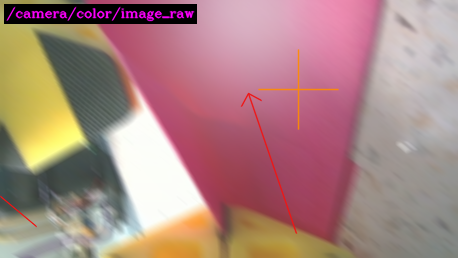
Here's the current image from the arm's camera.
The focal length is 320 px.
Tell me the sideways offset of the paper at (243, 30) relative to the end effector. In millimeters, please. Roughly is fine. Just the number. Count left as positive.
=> -5
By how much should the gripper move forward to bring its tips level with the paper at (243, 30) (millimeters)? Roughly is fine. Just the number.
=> 18
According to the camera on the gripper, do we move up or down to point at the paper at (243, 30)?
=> up
